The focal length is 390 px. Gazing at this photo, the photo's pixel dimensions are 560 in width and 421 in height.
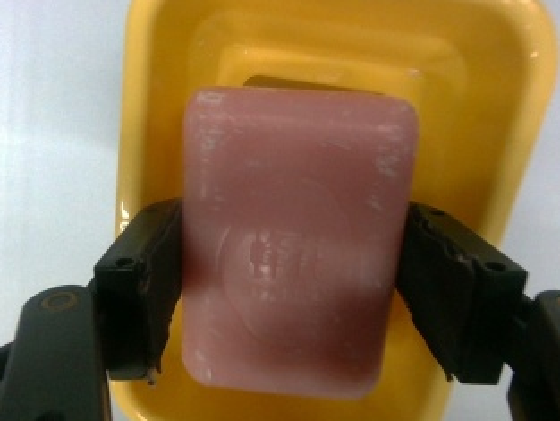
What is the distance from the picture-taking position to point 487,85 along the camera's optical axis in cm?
9.5

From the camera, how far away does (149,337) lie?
67 mm

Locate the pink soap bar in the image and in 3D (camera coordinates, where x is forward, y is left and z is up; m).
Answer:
(299, 239), at (0.077, -0.004, -0.006)

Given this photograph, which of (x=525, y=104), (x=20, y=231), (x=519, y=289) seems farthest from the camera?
(x=20, y=231)

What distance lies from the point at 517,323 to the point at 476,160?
0.045 m

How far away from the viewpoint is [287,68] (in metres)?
0.110

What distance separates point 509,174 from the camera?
0.092 metres

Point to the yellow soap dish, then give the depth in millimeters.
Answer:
[489,104], 95 millimeters

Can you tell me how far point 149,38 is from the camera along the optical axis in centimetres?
8.3

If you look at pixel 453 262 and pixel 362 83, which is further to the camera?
pixel 362 83

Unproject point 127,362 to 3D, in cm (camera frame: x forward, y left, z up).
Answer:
(6.7, 2.7, -2.7)

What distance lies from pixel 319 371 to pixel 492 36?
0.267 ft

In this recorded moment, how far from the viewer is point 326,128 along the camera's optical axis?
7.2cm

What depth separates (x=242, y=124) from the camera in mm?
72

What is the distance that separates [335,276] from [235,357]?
0.028 m

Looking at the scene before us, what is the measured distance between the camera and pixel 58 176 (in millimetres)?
126

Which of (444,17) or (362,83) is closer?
(444,17)

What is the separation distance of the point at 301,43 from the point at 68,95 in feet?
0.247

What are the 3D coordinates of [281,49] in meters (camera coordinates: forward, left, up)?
(0.107, 0.000, 0.044)
